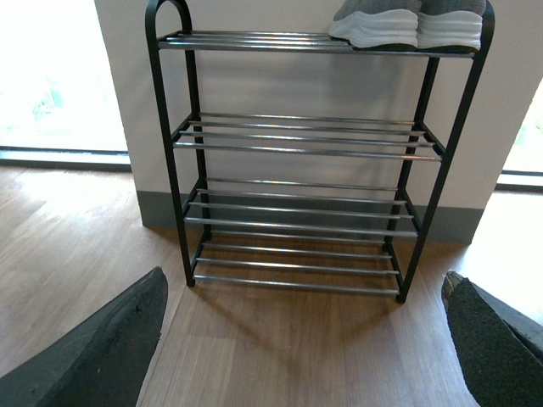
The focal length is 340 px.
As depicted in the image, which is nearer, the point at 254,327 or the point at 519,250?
the point at 254,327

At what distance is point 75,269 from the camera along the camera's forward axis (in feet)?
2.69

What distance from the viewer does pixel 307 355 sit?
2.100 ft

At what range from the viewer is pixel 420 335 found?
26.73 inches

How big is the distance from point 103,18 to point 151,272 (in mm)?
765

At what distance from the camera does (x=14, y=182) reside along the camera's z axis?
1211mm

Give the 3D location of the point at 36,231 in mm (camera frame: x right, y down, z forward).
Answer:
(-669, 66, 956)

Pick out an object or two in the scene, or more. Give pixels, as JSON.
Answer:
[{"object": "shoe rack", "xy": [296, 144]}]

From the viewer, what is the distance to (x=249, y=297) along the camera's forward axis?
0.76 meters

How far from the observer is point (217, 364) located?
0.62 m

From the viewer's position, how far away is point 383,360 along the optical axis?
24.86 inches

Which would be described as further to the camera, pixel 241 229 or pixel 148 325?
pixel 241 229

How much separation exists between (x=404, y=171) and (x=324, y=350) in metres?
0.46

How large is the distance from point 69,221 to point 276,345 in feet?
2.40

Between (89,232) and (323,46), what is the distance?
0.82m

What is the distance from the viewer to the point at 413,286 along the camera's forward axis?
0.79m

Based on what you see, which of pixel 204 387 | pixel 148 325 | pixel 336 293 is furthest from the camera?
pixel 336 293

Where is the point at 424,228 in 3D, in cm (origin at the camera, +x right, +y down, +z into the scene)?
(29.6, 4.0, 64.8)
